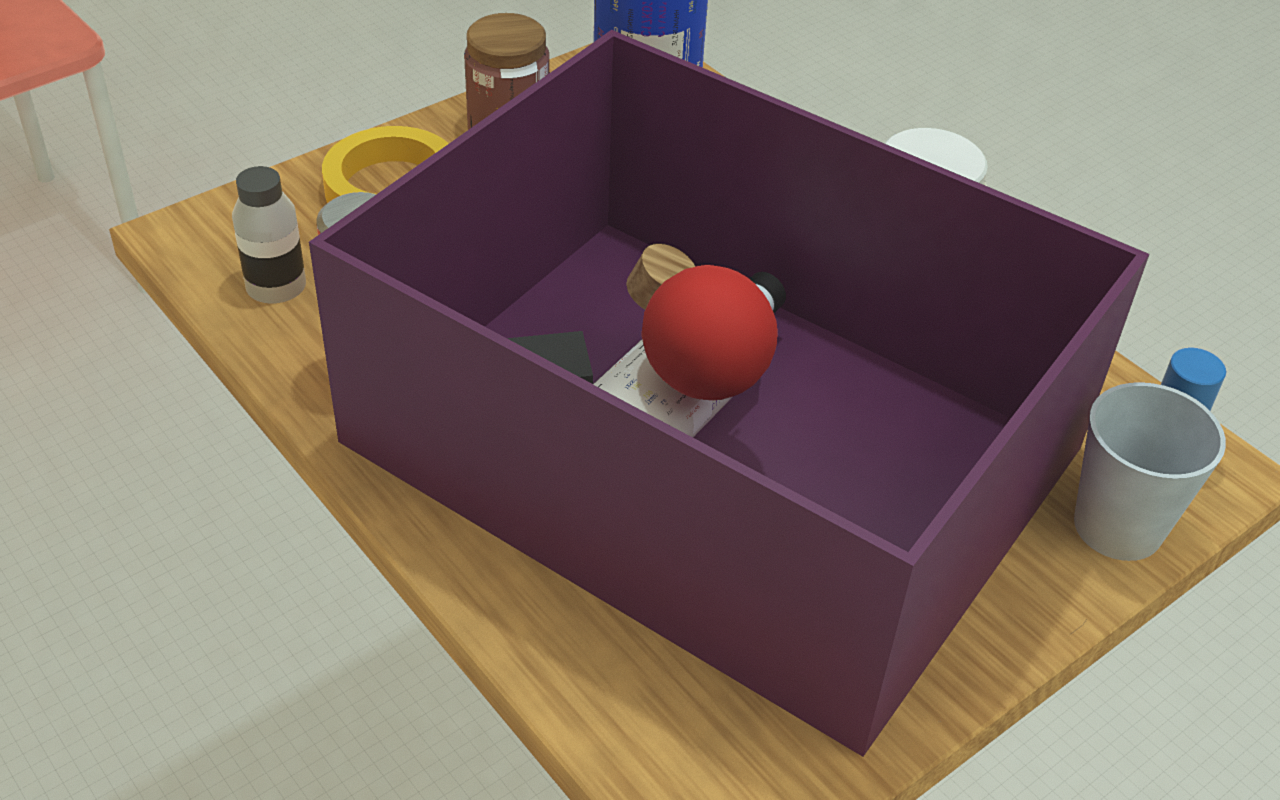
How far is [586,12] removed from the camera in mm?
3179

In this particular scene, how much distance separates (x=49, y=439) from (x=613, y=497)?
1.66 meters

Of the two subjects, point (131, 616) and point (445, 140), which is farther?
point (131, 616)

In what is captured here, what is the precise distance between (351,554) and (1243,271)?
1.61 m

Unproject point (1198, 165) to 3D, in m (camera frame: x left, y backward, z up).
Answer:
(-1.059, -2.872, 0.444)

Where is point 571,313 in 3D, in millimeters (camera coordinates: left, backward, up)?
(50, -1101, 63)

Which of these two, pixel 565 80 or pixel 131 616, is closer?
pixel 565 80

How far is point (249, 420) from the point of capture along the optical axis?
230.4 cm

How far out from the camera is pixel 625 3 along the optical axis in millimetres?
1134

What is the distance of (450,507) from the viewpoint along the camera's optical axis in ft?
3.17

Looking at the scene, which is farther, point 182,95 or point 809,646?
point 182,95

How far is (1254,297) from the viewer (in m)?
2.60

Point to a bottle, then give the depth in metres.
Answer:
(267, 237), 1.059 metres

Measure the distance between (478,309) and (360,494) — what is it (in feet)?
0.56

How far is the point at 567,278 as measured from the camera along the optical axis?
44.45 inches

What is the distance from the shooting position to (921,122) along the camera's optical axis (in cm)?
293.8

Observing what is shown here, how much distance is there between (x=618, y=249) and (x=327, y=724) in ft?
3.32

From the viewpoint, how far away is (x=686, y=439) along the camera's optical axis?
785 millimetres
